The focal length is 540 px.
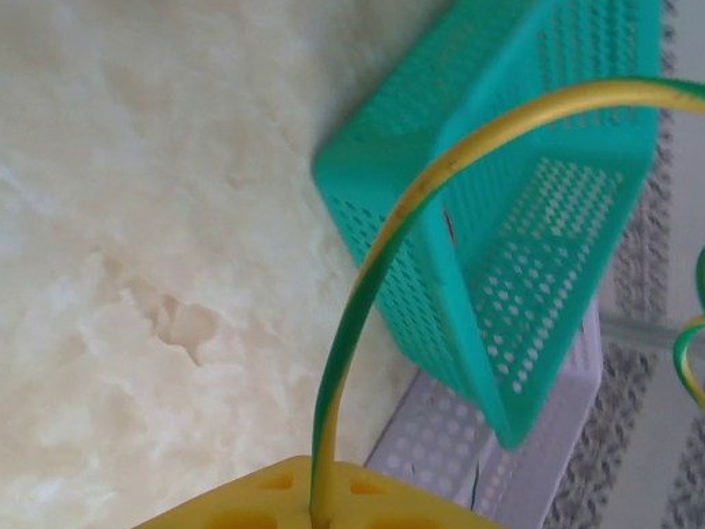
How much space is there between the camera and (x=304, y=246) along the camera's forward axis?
12.75 inches

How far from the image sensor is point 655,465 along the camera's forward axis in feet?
2.43

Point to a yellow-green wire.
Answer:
(364, 314)

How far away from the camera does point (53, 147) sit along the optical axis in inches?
7.97

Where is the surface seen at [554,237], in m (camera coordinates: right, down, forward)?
(0.177, -0.024, 0.484)

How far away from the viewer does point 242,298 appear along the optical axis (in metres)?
0.29

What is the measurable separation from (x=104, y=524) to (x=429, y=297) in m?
0.20

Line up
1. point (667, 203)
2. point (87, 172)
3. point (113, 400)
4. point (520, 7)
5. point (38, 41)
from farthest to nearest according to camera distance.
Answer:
point (667, 203) > point (520, 7) > point (113, 400) > point (87, 172) > point (38, 41)

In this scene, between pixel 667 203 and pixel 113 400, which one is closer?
pixel 113 400

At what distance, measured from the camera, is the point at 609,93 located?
0.219ft

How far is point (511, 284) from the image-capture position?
1.517 ft

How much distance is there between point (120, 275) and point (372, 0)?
0.740 feet

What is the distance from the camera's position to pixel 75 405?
22.5 cm

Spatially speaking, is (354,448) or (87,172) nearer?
(87,172)

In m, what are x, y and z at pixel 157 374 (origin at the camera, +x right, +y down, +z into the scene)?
(-0.096, 0.054, 0.256)

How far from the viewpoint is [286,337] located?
0.33 meters

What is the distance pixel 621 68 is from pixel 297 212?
1.041ft

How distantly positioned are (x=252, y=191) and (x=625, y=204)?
1.171 feet
